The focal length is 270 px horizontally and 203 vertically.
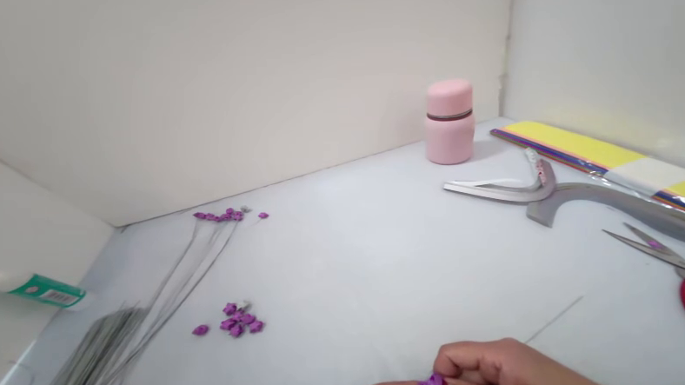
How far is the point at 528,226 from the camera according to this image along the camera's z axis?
12.48 inches

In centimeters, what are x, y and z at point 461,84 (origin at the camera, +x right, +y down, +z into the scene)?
(16.7, -20.2, 37.1)

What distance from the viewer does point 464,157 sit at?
449 mm

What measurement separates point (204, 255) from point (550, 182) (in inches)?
19.79

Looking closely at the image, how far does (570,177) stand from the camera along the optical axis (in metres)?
0.354

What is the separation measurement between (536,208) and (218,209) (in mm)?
486

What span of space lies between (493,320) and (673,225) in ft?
0.831

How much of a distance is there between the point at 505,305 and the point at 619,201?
0.239 metres

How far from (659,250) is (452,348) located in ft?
0.874

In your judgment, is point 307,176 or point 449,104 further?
point 307,176

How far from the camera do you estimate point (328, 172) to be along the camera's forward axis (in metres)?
0.536

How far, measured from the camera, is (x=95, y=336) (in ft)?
1.054

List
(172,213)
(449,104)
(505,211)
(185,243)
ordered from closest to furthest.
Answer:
(505,211), (449,104), (185,243), (172,213)

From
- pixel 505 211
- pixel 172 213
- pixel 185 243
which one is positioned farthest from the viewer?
pixel 172 213

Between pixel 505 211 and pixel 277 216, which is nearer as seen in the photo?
pixel 505 211

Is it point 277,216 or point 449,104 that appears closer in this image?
point 449,104

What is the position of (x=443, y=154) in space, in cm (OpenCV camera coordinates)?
(17.2, -8.6, 44.9)

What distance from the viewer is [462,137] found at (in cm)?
43.0

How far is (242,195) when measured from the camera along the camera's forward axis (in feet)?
1.699

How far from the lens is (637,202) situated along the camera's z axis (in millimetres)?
307

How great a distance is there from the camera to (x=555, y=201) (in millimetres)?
333

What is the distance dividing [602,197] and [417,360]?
338 millimetres

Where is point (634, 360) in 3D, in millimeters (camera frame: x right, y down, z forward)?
(221, 170, 190)
